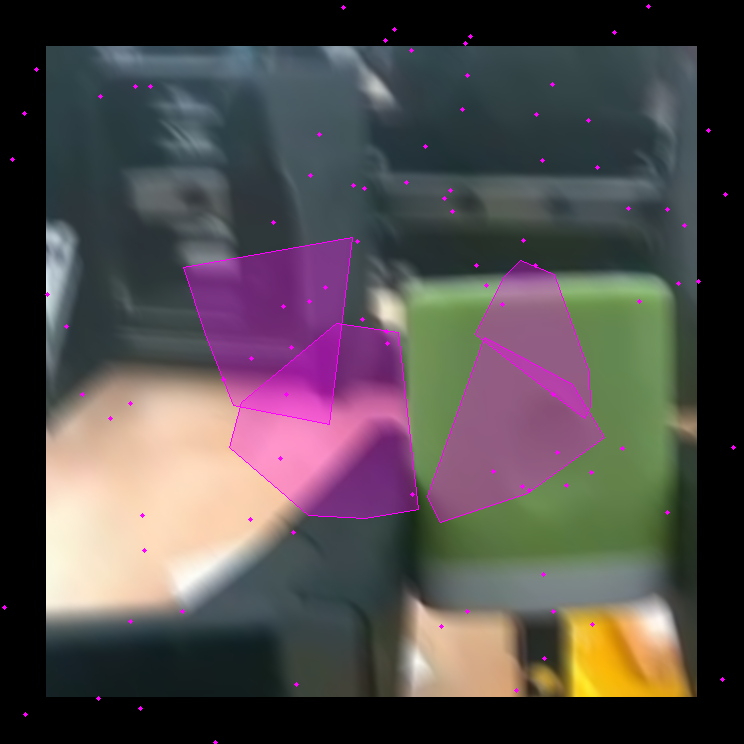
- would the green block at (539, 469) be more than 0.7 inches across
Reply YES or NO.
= YES
